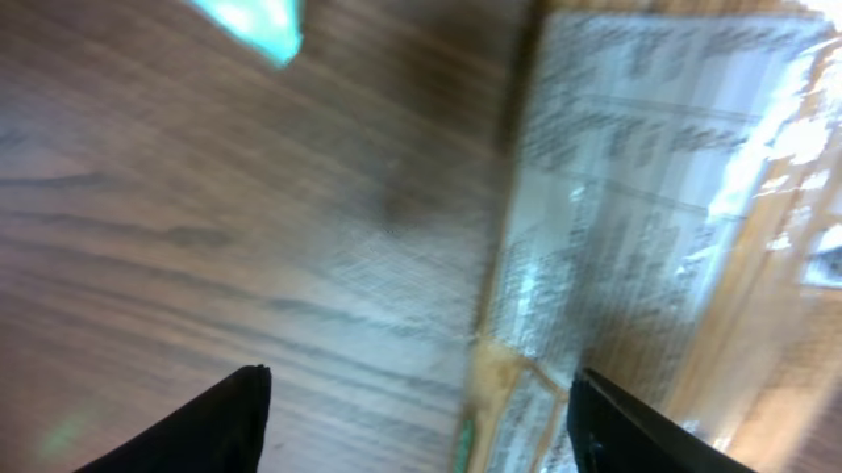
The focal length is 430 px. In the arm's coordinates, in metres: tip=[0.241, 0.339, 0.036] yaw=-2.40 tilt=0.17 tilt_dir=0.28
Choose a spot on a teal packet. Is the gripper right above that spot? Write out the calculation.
Teal packet: at (261, 20)
Going straight down, the gripper lands at: (439, 294)
Offset right in the picture ≈ -0.039 m
Offset up in the picture ≈ 0.078 m
Picture right, in the arm's axes = (cos(yaw), sin(yaw)) = (cos(-2.40), sin(-2.40)) = (-0.737, -0.675)
Picture up, in the arm's axes = (-sin(yaw), cos(yaw)) = (0.675, -0.737)
Move = offset right * picture right + offset up * picture up = -0.039 * (-0.737, -0.675) + 0.078 * (0.675, -0.737) = (0.081, -0.031) m
Goal = tip + move = (0.241, 0.339) + (0.081, -0.031) = (0.322, 0.308) m
Length of the move = sqrt(0.081^2 + (-0.031)^2) = 0.087 m
Lined up (within 0.02 m)? 0.087 >= 0.02, so no
